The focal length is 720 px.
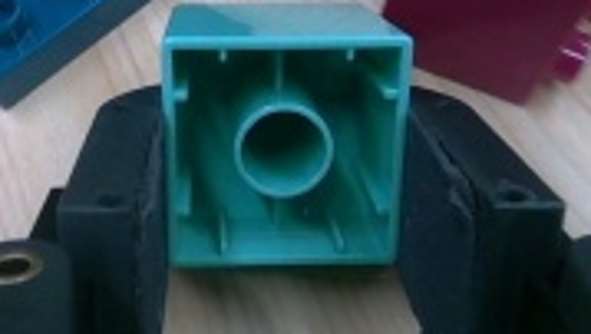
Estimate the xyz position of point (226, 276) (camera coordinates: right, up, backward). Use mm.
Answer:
(-10, -15, -102)

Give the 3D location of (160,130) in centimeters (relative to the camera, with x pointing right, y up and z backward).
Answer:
(-1.6, 0.4, -8.3)

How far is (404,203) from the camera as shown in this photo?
3.44 inches

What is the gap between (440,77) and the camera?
0.130m

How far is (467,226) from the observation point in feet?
0.238

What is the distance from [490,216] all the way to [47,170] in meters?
0.074

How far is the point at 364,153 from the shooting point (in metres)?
0.093

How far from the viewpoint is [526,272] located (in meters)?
0.072

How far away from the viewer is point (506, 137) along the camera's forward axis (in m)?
0.126

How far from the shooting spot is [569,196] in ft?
0.401

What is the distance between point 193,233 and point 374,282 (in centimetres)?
3.2

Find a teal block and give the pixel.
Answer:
(285, 137)

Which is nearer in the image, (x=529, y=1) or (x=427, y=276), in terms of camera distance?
(x=427, y=276)

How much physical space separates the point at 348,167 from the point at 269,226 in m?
0.013

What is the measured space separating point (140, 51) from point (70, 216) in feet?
0.218

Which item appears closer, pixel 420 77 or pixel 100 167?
pixel 100 167

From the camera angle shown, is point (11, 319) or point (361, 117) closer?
point (11, 319)

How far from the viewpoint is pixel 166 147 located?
0.274 feet
